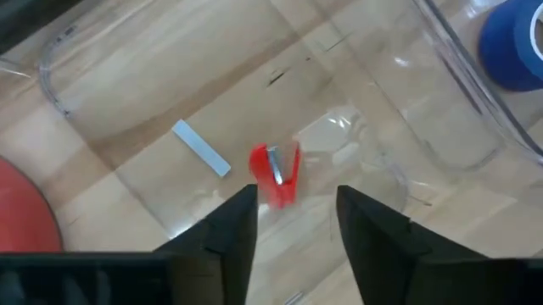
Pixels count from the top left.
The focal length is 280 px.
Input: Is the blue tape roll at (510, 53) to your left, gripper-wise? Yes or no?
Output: no
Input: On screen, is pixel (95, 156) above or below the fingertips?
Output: Pixel (95, 156) appears above the fingertips in the picture.
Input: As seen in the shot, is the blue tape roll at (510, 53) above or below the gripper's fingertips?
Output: In the shot, the blue tape roll at (510, 53) is above the gripper's fingertips.
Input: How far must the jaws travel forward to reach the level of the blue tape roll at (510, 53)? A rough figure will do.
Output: 8 centimetres more.
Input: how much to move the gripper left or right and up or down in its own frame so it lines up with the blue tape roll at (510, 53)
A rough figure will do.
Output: Shift 13 centimetres to the right and 6 centimetres up.
